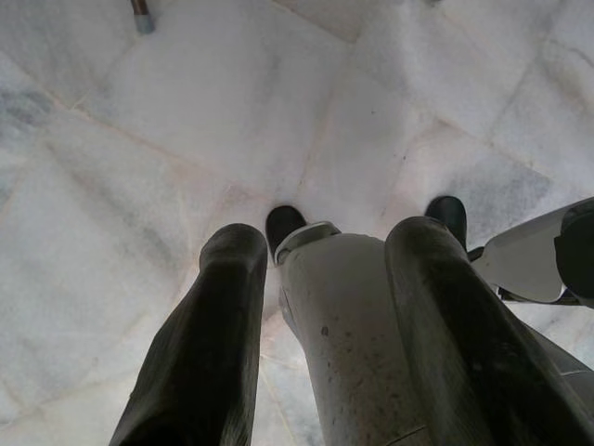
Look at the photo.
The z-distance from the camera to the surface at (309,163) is 60.1 centimetres.
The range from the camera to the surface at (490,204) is 62.9 centimetres.
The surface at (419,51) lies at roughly 59.7 centimetres from the camera.
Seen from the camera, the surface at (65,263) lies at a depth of 59.9 centimetres.
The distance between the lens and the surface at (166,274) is 60.7 centimetres.
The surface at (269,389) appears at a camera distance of 63.0 centimetres.
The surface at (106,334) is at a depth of 61.2 centimetres.
